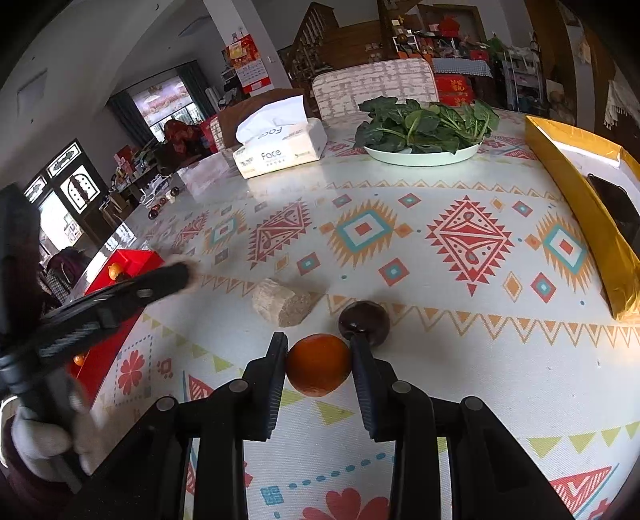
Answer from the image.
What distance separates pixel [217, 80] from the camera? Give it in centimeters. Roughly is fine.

Roughly 466 centimeters.

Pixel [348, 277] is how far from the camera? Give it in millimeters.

Its depth is about 177 millimeters.

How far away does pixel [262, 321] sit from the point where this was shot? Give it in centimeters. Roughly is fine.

Pixel [262, 321] sits about 18 centimeters away.

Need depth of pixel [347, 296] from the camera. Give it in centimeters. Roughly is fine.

Depth: 17 centimeters.

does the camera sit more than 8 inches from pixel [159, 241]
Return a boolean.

True

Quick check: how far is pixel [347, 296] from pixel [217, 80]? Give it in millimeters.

It's about 7476 millimeters.

